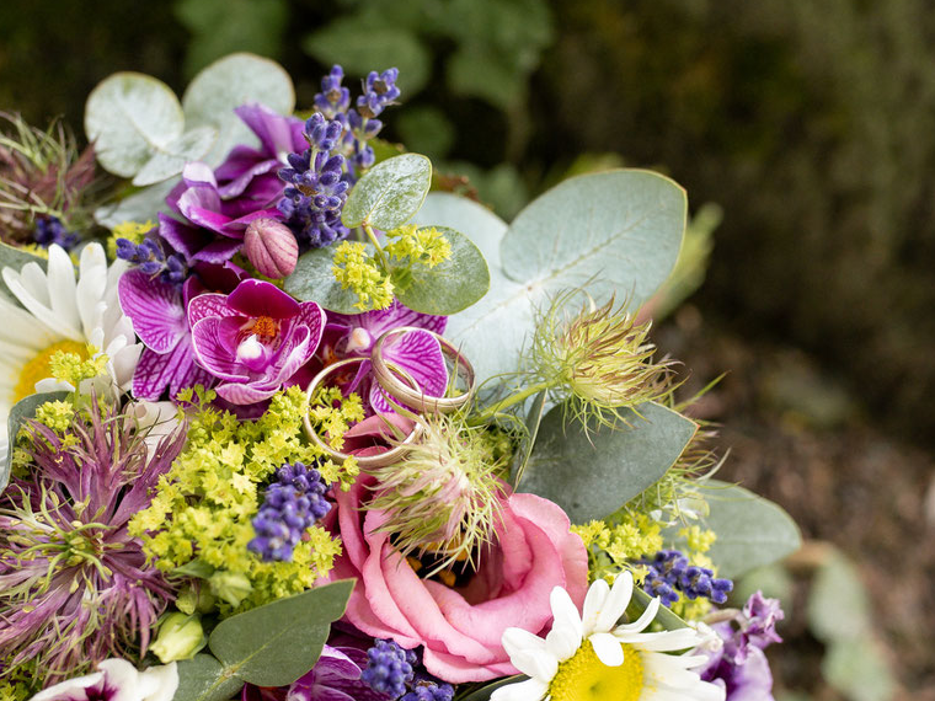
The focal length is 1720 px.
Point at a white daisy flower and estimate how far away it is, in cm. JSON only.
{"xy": [602, 699], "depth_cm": 39.0}
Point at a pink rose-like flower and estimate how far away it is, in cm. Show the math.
Location: (473, 598)
Opposite edges: (334, 577), (586, 578)
Size in pixels = √((586 − 334)² + (578 − 577)²) = 252 px
True size ≈ 5.7 cm
Distance from the camera = focal length × true size ÷ size in pixels = 1720 × 5.7 ÷ 252 = 38.9 cm
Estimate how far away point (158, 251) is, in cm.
41.0
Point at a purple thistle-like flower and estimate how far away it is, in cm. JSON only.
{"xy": [67, 555], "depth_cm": 37.8}
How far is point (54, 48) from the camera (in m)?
0.634
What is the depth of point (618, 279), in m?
0.434
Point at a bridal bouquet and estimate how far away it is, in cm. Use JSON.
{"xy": [293, 568], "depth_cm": 36.8}
